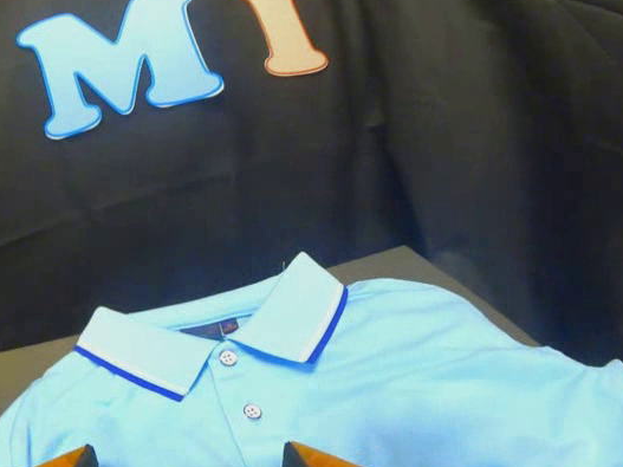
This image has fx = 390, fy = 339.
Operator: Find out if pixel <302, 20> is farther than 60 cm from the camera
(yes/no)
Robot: Yes
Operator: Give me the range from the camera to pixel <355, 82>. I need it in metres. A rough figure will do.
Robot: 0.92 m
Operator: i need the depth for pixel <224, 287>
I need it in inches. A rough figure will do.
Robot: 34 in
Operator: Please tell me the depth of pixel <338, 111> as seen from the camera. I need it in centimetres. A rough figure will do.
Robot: 91 cm
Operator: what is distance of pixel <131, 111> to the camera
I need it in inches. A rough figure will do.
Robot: 26 in
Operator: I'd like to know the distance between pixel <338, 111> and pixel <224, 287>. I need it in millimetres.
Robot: 562 mm
